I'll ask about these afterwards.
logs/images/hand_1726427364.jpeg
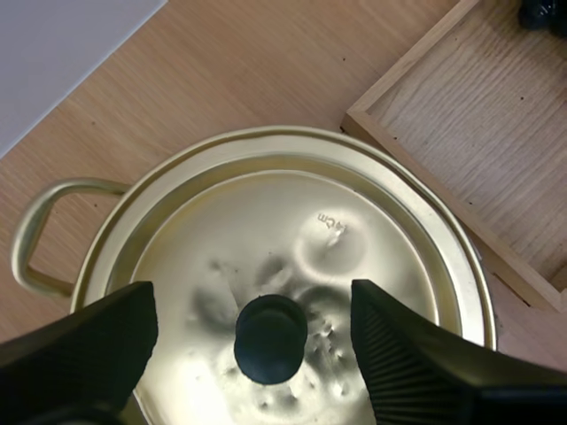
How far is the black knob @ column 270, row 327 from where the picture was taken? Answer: 11.2 centimetres.
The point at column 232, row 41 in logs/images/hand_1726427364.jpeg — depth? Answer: 23.0 centimetres.
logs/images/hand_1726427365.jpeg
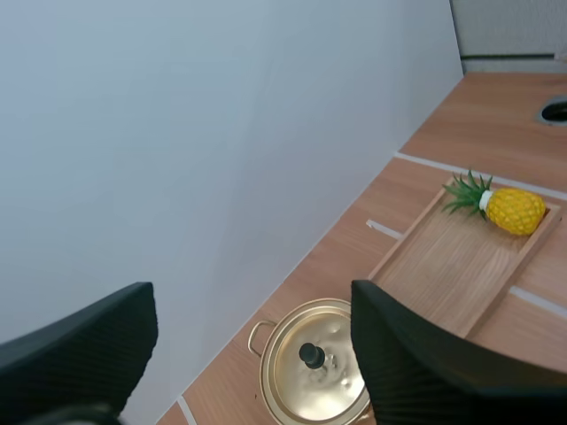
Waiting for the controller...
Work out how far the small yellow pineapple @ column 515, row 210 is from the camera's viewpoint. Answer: 44.5 centimetres.
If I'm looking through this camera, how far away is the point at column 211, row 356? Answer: 60.4 centimetres.
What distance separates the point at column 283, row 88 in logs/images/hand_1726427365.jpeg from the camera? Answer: 50.6 centimetres.
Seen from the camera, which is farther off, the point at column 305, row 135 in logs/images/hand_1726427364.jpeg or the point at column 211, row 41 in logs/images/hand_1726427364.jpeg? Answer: The point at column 211, row 41 in logs/images/hand_1726427364.jpeg.
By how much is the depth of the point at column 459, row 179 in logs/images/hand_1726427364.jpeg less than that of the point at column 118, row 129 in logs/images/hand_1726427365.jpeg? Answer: 18.4 centimetres.
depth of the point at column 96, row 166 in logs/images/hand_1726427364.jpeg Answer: 22.3 centimetres.
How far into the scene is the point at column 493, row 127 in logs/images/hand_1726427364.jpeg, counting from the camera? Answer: 20.9 centimetres.
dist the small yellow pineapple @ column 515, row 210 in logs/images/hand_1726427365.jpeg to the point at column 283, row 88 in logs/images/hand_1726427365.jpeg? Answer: 35.9 centimetres.
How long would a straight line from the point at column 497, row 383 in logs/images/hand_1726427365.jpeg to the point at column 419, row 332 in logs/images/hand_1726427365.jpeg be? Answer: 2.4 centimetres.
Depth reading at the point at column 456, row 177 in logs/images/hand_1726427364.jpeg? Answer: 20.7 centimetres.
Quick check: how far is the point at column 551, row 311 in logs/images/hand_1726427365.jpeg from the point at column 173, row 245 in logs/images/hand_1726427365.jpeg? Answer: 49.0 centimetres.
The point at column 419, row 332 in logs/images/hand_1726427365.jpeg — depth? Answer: 7.7 centimetres.
